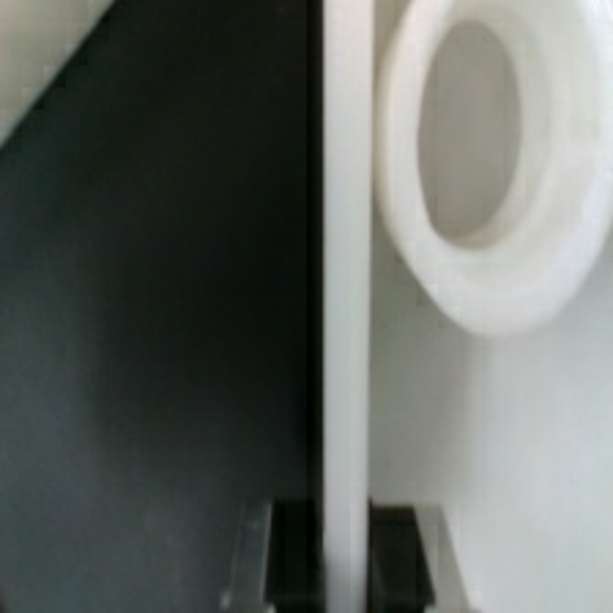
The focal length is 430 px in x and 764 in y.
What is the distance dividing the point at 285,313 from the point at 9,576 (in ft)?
0.27

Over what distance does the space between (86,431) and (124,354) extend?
1.5 centimetres

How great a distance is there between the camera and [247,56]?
0.10 meters

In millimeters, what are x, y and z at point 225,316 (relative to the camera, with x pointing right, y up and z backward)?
(-20, -2, -104)

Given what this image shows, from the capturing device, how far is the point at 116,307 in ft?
0.34

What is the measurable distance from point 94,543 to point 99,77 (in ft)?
0.21

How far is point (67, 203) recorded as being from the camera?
0.334ft

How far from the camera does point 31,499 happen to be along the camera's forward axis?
0.359ft

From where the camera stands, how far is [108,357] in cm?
10.5

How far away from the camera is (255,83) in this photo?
0.322 ft

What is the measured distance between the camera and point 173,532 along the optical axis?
109 millimetres

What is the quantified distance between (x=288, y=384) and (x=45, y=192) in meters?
0.06

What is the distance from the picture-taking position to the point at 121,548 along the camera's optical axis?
11.0 centimetres

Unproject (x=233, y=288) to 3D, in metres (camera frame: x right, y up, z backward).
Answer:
(-0.018, 0.002, -0.103)

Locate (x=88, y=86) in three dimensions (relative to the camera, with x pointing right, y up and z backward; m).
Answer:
(-0.050, 0.028, -0.099)

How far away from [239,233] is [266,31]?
0.03 metres

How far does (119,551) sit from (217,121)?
0.07 meters

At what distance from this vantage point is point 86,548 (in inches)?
4.35
